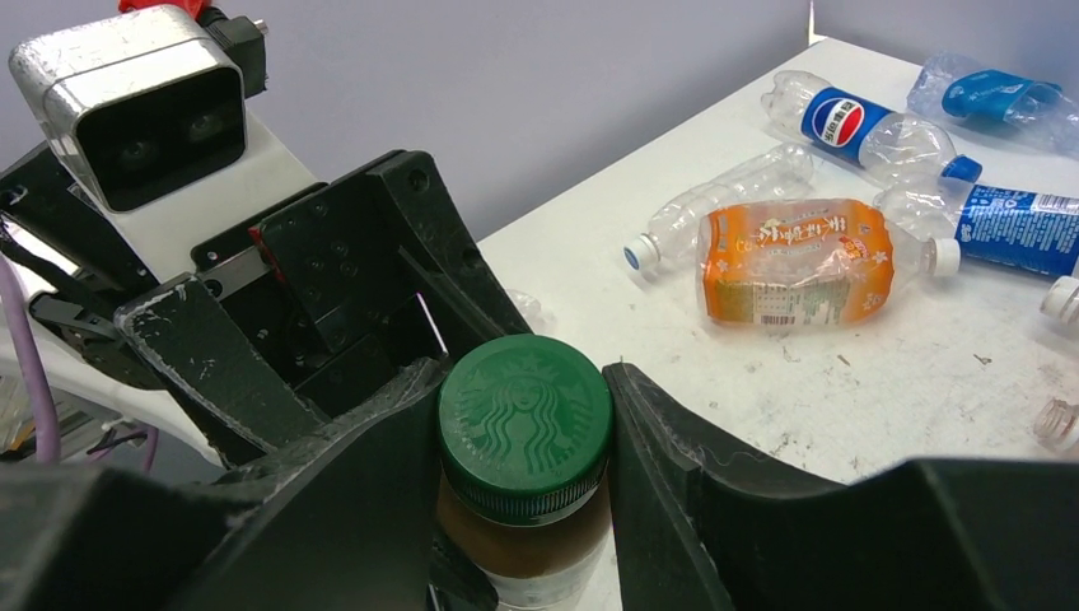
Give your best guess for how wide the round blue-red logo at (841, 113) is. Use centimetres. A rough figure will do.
About 5 cm

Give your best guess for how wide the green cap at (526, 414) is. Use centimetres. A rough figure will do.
About 4 cm

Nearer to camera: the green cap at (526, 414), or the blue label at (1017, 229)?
The green cap

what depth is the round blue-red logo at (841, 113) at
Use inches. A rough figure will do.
About 22 in

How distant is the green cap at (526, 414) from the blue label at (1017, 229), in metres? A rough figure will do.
About 0.48 m

